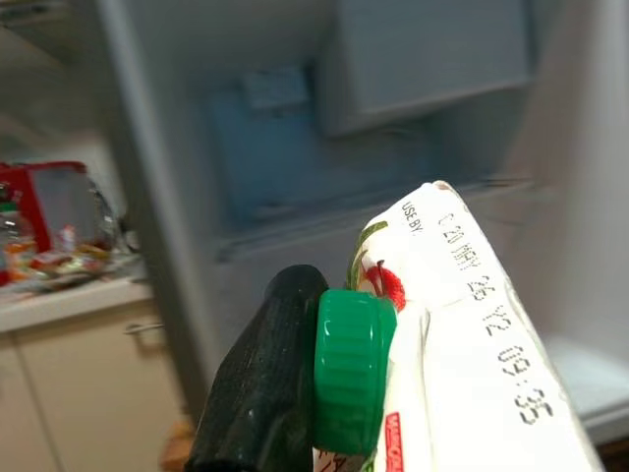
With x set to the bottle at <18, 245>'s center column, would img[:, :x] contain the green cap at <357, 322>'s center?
No.
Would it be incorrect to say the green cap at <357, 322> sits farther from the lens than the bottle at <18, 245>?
Yes.
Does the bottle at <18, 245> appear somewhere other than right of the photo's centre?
Yes.
